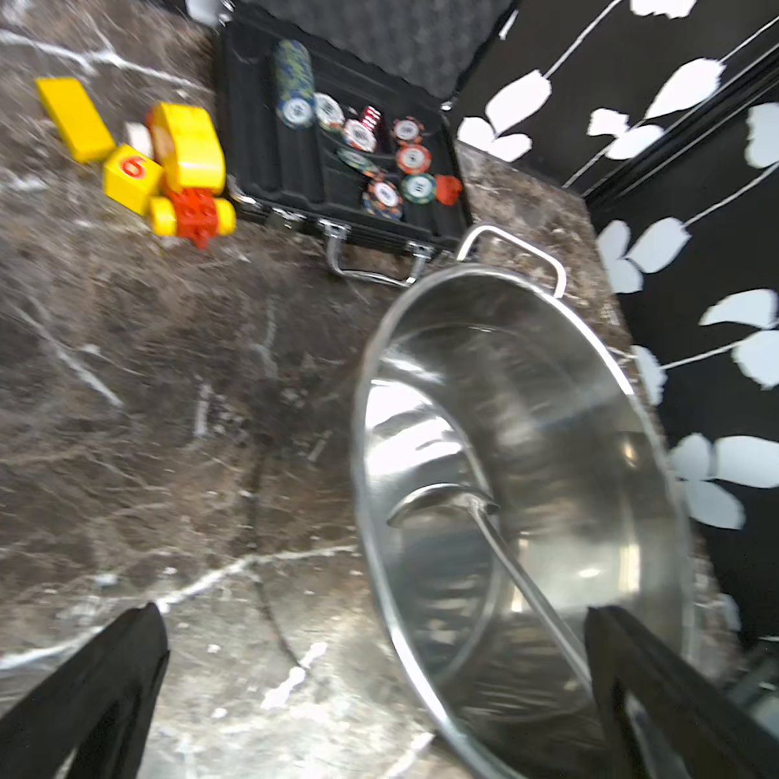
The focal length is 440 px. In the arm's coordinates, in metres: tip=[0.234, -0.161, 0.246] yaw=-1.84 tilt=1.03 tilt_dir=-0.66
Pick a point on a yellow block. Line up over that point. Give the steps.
Yellow block: pixel (87, 136)
Spot straight below the gripper: (173, 611)
Error right in the picture: about -0.120 m
Error up in the picture: about 0.303 m
Picture right, in the arm's axes = (cos(yaw), sin(yaw)) = (cos(-1.84), sin(-1.84)) = (-0.266, -0.964)
Picture up, in the arm's axes = (-sin(yaw), cos(yaw)) = (0.964, -0.266)
Move = error right * picture right + error up * picture up = -0.120 * (-0.266, -0.964) + 0.303 * (0.964, -0.266) = (0.324, 0.035) m
New position = tip + move = (0.234, -0.161) + (0.324, 0.035) = (0.558, -0.126) m
Distance to move = sqrt(0.324^2 + 0.035^2) = 0.326 m
Already lined up (within 0.02 m)? 0.326 >= 0.02, so no
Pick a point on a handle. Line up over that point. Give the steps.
Handle: pixel (459, 496)
Spot straight below the gripper: (173, 611)
Error right in the picture: about 0.231 m
Error up in the picture: about 0.087 m
Picture right, in the arm's axes = (cos(yaw), sin(yaw)) = (cos(-1.84), sin(-1.84)) = (-0.266, -0.964)
Picture up, in the arm's axes = (-sin(yaw), cos(yaw)) = (0.964, -0.266)
Move = error right * picture right + error up * picture up = 0.231 * (-0.266, -0.964) + 0.087 * (0.964, -0.266) = (0.022, -0.246) m
New position = tip + move = (0.234, -0.161) + (0.022, -0.246) = (0.256, -0.407) m
Distance to move = sqrt(0.022^2 + (-0.246)^2) = 0.247 m
Already lined up (within 0.02 m)? 0.247 >= 0.02, so no
